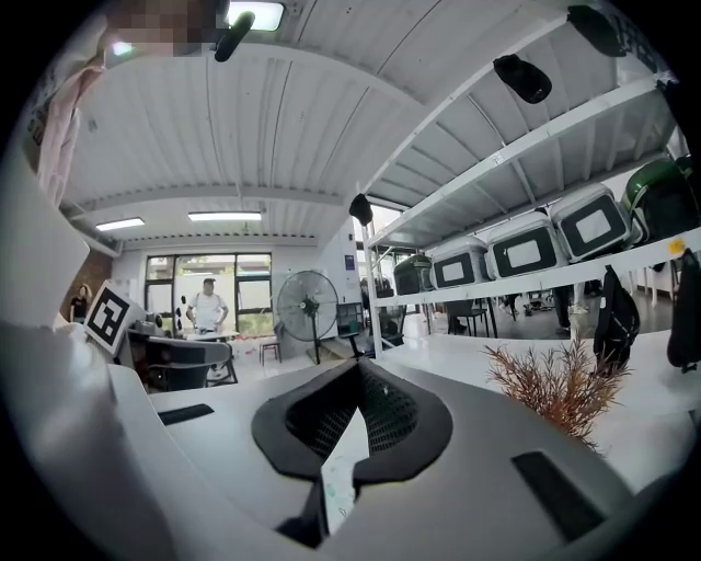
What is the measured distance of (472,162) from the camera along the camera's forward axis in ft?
2.851

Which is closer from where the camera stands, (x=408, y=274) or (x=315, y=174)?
(x=408, y=274)

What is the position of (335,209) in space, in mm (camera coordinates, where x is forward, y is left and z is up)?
(3007, 427, 1325)

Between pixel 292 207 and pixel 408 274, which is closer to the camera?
pixel 408 274

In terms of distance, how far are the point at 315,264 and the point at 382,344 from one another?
3.490 meters

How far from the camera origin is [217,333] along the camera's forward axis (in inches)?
74.73

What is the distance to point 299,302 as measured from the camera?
1758 millimetres

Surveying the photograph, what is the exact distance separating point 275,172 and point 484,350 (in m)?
2.907

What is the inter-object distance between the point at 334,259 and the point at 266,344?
2.752 metres

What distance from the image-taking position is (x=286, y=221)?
10.888 feet

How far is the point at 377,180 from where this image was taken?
1032mm

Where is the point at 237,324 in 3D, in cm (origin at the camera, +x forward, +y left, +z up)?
(331.1, 285.0, -108.3)

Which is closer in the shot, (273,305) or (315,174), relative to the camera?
(315,174)

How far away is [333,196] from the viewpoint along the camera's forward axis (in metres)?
2.667

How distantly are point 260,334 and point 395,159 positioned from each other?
4.188 metres

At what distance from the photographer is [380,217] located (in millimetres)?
5886

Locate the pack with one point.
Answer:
(334, 494)

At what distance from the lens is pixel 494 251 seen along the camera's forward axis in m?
0.551
